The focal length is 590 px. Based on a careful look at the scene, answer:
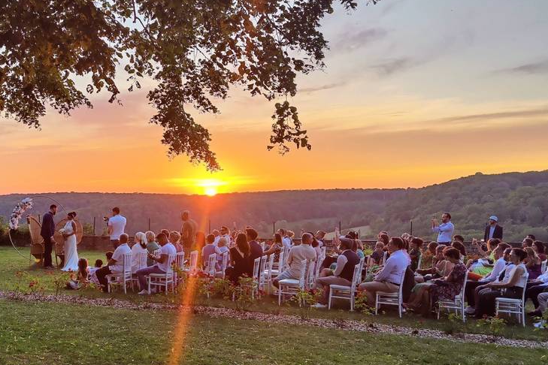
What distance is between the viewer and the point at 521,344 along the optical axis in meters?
8.40

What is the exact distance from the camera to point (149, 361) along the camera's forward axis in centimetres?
614

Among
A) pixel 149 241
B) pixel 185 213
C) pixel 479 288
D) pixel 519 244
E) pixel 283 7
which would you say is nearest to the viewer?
pixel 283 7

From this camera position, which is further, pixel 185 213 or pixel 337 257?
pixel 185 213

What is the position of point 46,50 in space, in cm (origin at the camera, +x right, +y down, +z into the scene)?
(-285, -166, 736)

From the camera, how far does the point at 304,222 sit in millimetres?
46277

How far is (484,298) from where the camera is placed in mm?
10474

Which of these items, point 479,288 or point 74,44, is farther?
point 479,288

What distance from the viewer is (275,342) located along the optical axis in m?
7.52

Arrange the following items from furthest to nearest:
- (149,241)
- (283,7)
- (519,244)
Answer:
(519,244) > (149,241) > (283,7)

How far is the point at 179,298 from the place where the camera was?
34.6 feet

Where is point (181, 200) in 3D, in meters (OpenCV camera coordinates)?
(-8.60, 1.64, 54.60)

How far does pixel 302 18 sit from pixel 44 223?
12.6 meters

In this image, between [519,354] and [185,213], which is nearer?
[519,354]

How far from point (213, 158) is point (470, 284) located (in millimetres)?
5668

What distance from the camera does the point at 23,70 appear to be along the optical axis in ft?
25.3

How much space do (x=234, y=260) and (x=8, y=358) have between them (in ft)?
21.8

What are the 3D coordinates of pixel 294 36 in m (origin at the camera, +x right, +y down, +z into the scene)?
(0.23, -1.70, 6.97)

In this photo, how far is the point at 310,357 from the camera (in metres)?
6.77

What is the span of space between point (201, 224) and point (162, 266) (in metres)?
21.2

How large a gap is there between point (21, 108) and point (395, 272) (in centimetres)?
680

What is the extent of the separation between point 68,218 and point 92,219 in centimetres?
1567

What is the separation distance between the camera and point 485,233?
15959mm
